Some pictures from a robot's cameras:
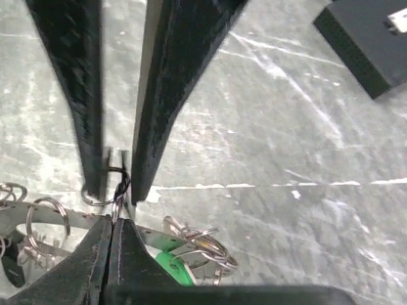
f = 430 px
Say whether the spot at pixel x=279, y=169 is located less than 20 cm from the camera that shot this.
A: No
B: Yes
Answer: A: No
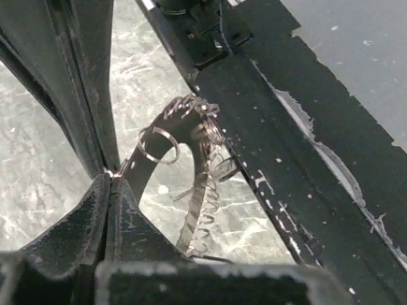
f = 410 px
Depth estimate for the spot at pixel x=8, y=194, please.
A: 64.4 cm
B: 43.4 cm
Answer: B: 43.4 cm
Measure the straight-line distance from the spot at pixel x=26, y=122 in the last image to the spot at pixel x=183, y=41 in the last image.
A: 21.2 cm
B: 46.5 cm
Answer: A: 21.2 cm
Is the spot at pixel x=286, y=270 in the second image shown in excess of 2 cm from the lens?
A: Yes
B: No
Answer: A: Yes
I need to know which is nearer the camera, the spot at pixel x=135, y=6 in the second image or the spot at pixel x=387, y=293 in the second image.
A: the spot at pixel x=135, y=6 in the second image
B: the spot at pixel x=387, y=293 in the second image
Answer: B: the spot at pixel x=387, y=293 in the second image
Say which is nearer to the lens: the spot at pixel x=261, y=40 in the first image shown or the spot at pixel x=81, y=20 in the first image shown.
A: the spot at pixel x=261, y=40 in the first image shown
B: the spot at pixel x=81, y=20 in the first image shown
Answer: B: the spot at pixel x=81, y=20 in the first image shown
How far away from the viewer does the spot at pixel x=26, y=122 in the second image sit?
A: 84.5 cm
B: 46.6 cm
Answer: B: 46.6 cm
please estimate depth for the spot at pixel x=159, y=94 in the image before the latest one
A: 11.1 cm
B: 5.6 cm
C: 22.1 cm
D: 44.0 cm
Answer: A: 11.1 cm
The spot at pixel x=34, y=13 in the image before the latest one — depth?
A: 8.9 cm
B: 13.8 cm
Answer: A: 8.9 cm
